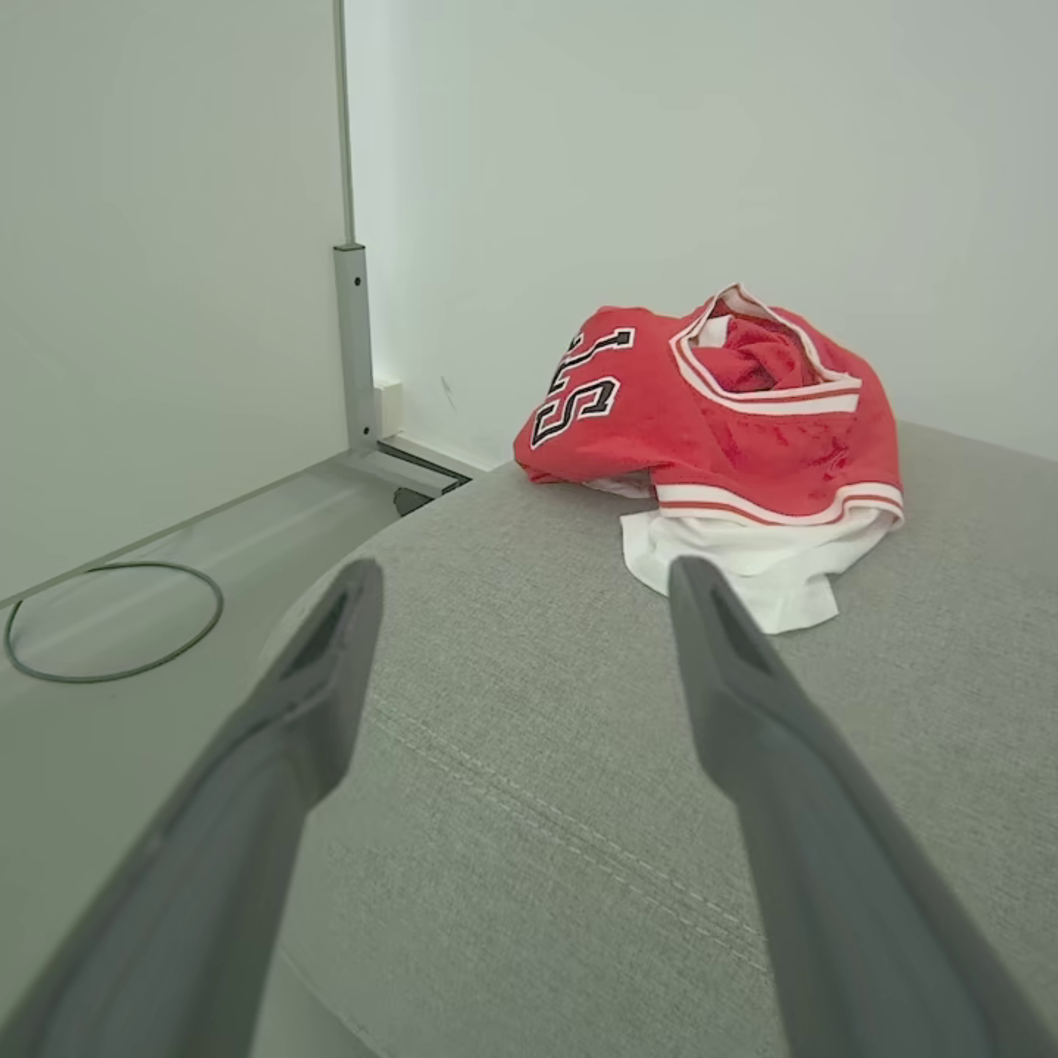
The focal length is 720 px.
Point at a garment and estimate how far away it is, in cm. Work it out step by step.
Location: (722, 426)
Edge pixels: (568, 345), (869, 551)
Size in pixels = sqrt((869 - 568)^2 + (551 - 345)^2) = 365 px
Physical size: about 20.3 cm
Distance = focal length * physical size / size in pixels = 720 * 20.3 / 365 = 40.0 cm
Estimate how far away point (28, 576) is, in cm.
77.2
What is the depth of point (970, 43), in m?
0.592
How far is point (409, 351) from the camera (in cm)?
110.2
